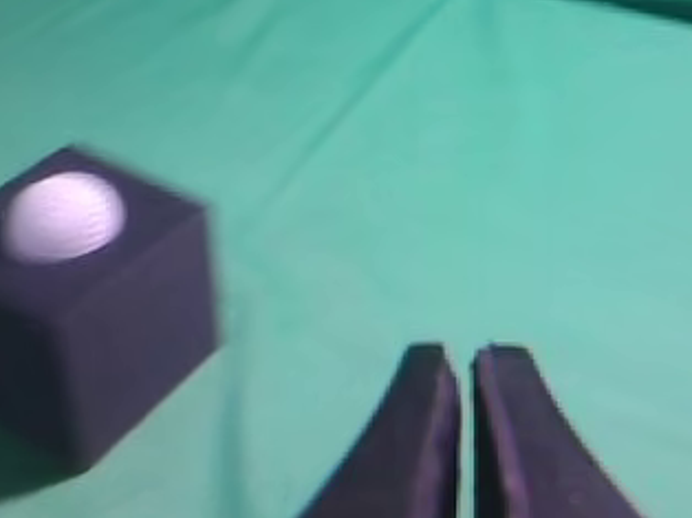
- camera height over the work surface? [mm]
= 362
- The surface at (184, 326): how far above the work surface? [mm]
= 30
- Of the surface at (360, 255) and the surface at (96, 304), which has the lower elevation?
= surface at (360, 255)
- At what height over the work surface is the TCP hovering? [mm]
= 273
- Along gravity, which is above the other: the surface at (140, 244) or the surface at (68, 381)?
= surface at (140, 244)
